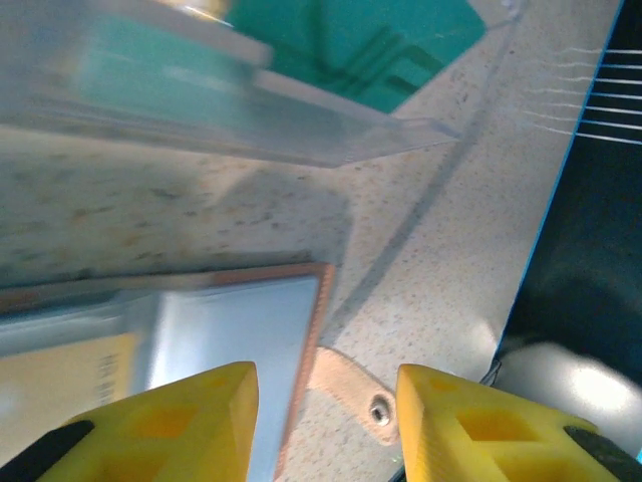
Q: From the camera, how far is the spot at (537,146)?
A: 375 millimeters.
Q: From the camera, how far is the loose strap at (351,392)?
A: 165 millimeters.
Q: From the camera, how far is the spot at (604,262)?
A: 525 millimeters.
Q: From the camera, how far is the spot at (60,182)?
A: 80 millimeters.
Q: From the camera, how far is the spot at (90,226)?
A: 88 millimeters.
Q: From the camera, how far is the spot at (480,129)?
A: 249 millimeters.
